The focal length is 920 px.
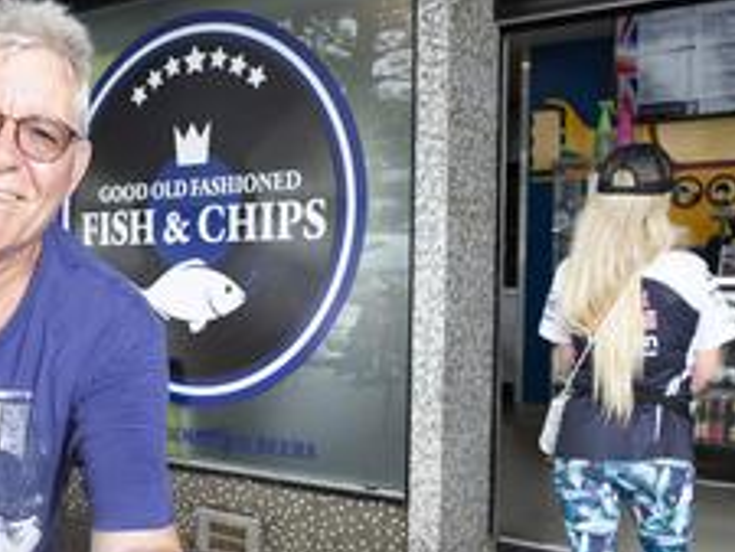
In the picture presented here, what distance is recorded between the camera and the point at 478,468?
3960mm

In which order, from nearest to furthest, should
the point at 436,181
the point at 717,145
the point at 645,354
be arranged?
the point at 645,354, the point at 436,181, the point at 717,145

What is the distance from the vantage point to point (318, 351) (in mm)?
3964

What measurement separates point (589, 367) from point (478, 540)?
49.3 inches

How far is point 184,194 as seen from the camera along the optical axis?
4.13m

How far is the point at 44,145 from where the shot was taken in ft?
3.96

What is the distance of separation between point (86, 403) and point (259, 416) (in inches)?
110

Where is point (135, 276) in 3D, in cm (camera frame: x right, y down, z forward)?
(-109, 1, 424)

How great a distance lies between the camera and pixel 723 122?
7394 mm

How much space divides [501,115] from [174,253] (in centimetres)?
150

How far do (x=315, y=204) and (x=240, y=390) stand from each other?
896 mm

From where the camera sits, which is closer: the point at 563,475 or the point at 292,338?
the point at 563,475

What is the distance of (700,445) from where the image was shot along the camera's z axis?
6336 millimetres

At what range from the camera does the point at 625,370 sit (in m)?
2.95

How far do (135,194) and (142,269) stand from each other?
0.36 m

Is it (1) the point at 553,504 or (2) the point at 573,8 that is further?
(1) the point at 553,504

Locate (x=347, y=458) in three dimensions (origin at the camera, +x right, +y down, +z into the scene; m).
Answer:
(-0.11, 0.74, 3.95)

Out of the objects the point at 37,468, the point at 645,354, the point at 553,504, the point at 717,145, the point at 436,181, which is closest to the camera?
the point at 37,468

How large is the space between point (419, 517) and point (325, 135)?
1.55m

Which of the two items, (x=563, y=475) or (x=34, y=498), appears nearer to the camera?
(x=34, y=498)

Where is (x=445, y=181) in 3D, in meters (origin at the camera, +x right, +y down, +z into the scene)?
(0.26, -0.37, 3.69)

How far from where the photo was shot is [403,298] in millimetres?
3831

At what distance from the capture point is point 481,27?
3.84 meters
